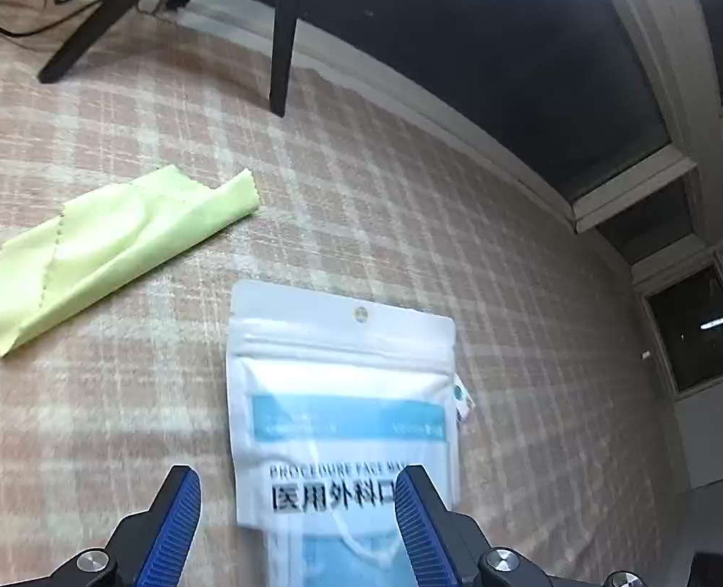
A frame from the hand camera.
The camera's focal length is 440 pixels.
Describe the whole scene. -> A gripper with two blue-padded fingers reaches toward a white and blue face mask packet lying on a plaid-covered surface. A folded yellow-green cloth lies to the left, and black legs of some stand or furniture are visible at the top. Dark window-like panels with pale frames run along the upper right.
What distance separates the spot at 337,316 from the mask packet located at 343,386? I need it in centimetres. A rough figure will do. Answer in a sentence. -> The actual distance between the spot at 337,316 and the mask packet located at 343,386 is close to 3 centimetres.
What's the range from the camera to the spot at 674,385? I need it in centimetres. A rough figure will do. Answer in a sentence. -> The range from the camera to the spot at 674,385 is 120 centimetres.
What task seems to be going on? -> Picking up a packet of face masks.
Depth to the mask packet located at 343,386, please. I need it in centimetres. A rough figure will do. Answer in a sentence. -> Along the camera's viewing axis, the mask packet located at 343,386 is 18 centimetres out.
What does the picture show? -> A gripper's view of a white and blue packet and a yellow-green cloth on a brown and cream plaid surface.
